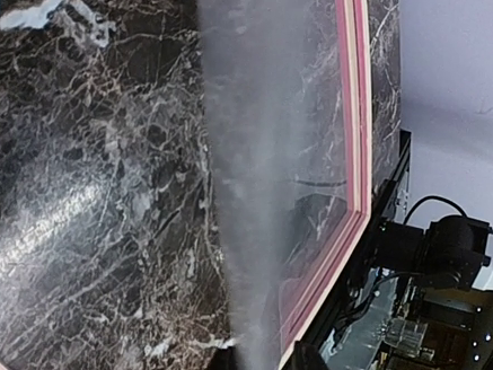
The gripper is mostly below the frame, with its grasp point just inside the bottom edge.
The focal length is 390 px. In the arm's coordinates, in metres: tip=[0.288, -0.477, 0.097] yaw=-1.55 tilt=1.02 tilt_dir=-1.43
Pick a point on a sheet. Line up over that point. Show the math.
Sheet: at (256, 167)
Spot straight below the gripper: (88, 270)
Gap right in the image ≈ 0.114 m
Gap up in the image ≈ 0.007 m
Image right, in the arm's axes = (cos(yaw), sin(yaw)) = (cos(-1.55), sin(-1.55)) = (0.021, -1.000)
Image up, in the arm's axes = (-sin(yaw), cos(yaw)) = (1.000, 0.021)
Move = gap right * image right + gap up * image up = 0.114 * (0.021, -1.000) + 0.007 * (1.000, 0.021) = (0.009, -0.114) m
Goal = tip + move = (0.288, -0.477) + (0.009, -0.114) = (0.297, -0.591) m
Length of the move = sqrt(0.009^2 + (-0.114)^2) = 0.114 m
Already lined up (within 0.02 m)? 0.114 >= 0.02, so no
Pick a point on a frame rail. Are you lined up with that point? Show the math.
Frame rail: at (349, 54)
Spot straight below the gripper: (88, 270)
Gap right in the image ≈ 0.239 m
Gap up in the image ≈ 0.064 m
Image right, in the arm's axes = (cos(yaw), sin(yaw)) = (cos(-1.55), sin(-1.55)) = (0.021, -1.000)
Image up, in the arm's axes = (-sin(yaw), cos(yaw)) = (1.000, 0.021)
Move = gap right * image right + gap up * image up = 0.239 * (0.021, -1.000) + 0.064 * (1.000, 0.021) = (0.069, -0.238) m
Goal = tip + move = (0.288, -0.477) + (0.069, -0.238) = (0.357, -0.715) m
Length of the move = sqrt(0.069^2 + (-0.238)^2) = 0.248 m
Lined up (within 0.02 m)? 0.248 >= 0.02, so no
